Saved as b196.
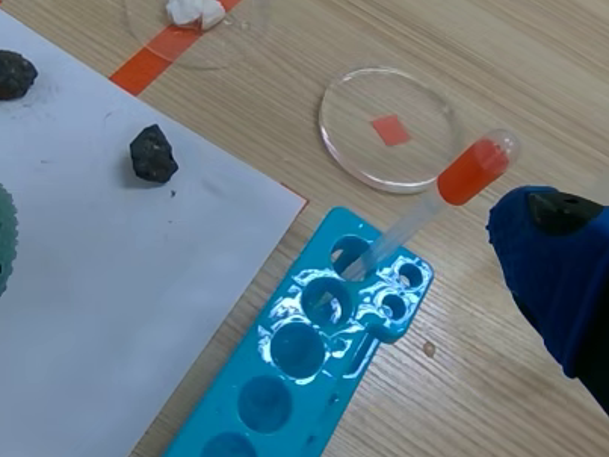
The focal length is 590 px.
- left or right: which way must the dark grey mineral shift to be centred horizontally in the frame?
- right
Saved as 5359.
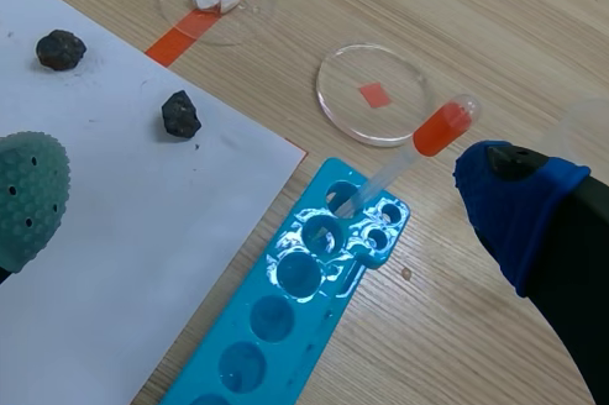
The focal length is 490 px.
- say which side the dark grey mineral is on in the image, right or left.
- left
